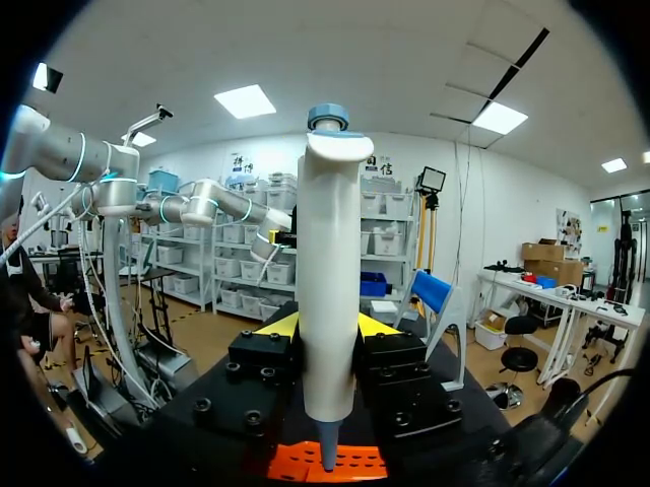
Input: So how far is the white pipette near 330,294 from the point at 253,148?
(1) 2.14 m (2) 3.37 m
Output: (2)
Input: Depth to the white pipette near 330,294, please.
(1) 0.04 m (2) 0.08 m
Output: (2)
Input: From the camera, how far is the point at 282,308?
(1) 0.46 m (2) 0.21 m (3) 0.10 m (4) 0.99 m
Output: (4)
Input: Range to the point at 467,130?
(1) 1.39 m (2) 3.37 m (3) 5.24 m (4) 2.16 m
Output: (4)
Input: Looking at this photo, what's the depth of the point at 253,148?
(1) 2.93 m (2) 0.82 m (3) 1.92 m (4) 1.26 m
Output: (1)
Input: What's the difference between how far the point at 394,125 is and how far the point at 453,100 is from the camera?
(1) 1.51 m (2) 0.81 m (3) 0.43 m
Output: (2)
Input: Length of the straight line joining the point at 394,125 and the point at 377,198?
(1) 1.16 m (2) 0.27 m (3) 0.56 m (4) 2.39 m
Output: (1)
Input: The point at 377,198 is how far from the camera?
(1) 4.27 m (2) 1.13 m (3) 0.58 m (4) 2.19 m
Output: (4)
